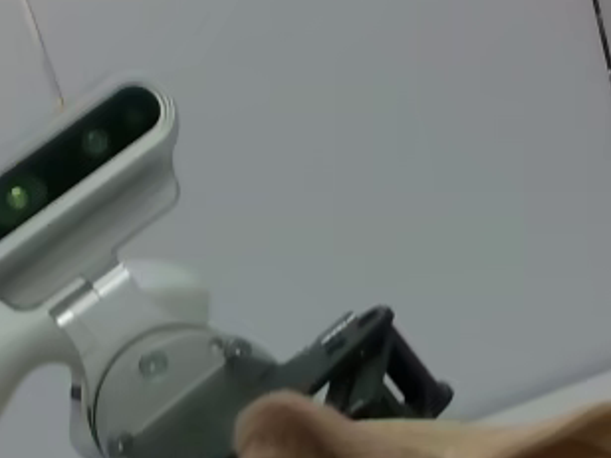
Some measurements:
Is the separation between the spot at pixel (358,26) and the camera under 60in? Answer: yes
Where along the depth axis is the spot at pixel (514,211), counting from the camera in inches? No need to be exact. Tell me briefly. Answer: About 36in from the camera.
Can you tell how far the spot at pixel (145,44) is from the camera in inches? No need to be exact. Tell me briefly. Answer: About 33in from the camera.
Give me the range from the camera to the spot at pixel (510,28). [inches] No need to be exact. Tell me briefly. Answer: Somewhere near 35in.
